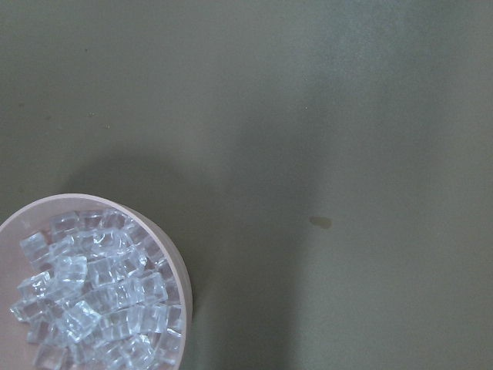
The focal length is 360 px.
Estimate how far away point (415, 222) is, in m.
0.340
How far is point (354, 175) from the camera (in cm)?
35.1
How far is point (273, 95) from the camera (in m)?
0.368
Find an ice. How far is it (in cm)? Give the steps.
Pixel: (79, 320)
Opposite edges: (67, 310), (90, 332)
Size in pixels = sqrt((90 - 67)^2 + (332 - 310)^2) = 32 px
Physical size: about 2.8 cm
Distance from the camera = focal length * physical size / size in pixels = 360 * 2.8 / 32 = 31.5 cm
